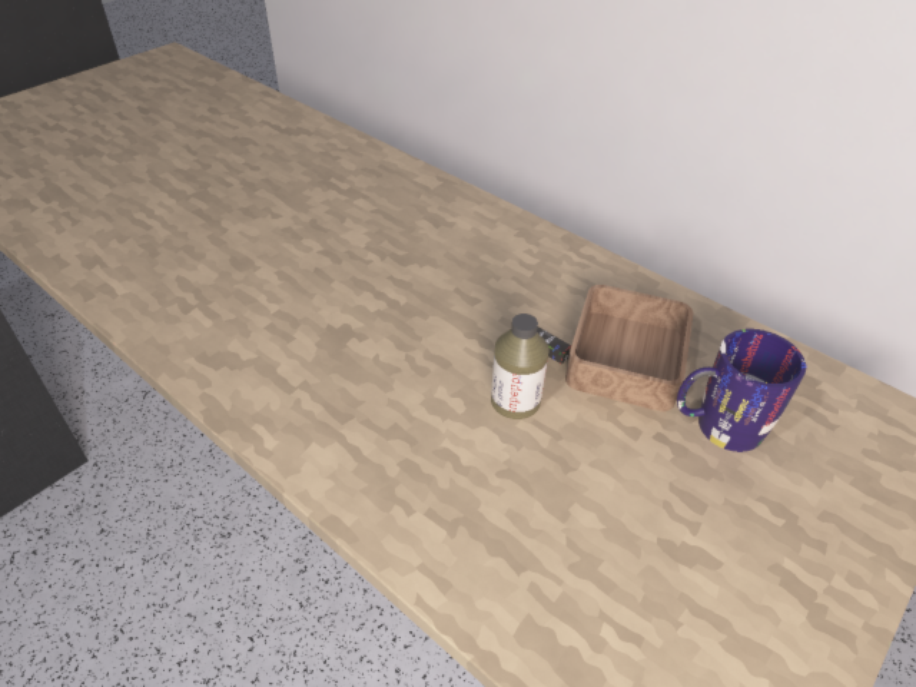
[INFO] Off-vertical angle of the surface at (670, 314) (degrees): 0°
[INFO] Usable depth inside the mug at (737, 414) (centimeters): 12 cm
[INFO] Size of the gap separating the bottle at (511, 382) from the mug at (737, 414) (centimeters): 16 cm
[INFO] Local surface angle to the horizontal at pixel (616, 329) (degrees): 0°
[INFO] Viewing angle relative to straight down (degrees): 46°
